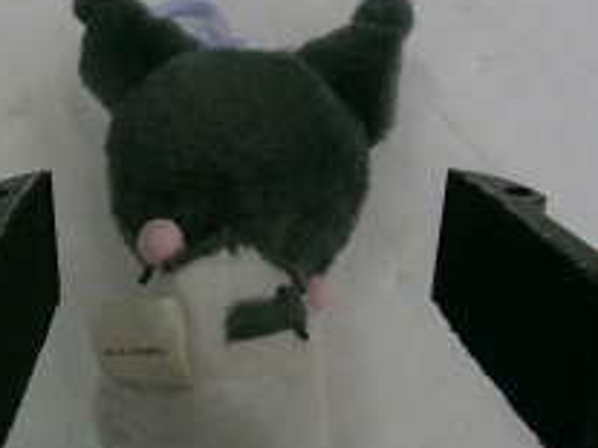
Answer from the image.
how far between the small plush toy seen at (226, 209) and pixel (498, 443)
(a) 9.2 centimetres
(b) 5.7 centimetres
(a)
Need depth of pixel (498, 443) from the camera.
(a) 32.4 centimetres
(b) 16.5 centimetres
(b)
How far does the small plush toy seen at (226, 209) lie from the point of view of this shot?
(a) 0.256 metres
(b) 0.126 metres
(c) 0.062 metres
(b)
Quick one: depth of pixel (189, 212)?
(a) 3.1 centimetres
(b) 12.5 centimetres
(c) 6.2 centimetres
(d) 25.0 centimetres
(b)
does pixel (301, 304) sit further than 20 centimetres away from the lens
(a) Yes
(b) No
(b)
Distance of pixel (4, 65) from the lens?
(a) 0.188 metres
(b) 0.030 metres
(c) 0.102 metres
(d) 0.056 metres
(a)
